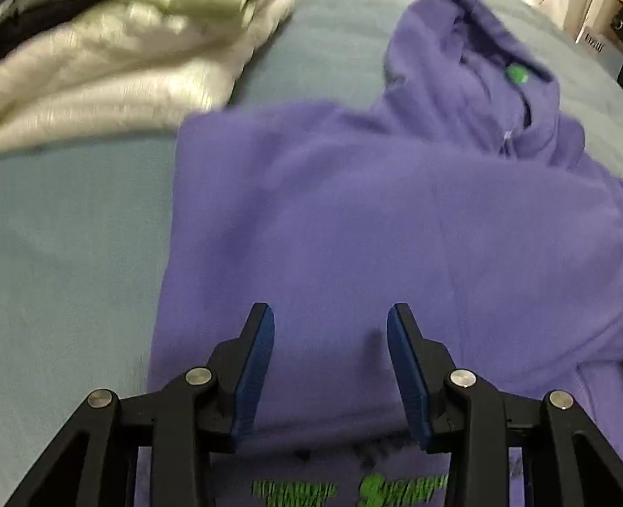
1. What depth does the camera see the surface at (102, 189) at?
0.198 metres
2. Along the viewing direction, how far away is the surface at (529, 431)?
0.063 metres
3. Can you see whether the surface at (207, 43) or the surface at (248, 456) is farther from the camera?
the surface at (207, 43)
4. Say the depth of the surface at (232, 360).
0.088 metres
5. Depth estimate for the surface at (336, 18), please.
0.368 metres
